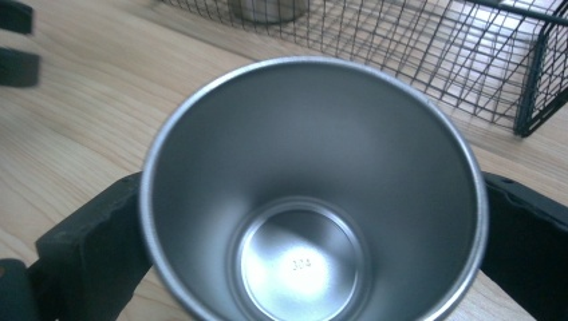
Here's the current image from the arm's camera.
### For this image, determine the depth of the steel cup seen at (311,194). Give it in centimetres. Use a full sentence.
Relative to the camera, the steel cup seen at (311,194) sits at a depth of 12.8 centimetres.

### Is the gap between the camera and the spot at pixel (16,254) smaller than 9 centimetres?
No.

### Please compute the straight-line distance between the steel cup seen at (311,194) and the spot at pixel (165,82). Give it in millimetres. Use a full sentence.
The direct distance between the steel cup seen at (311,194) and the spot at pixel (165,82) works out to 181 millimetres.

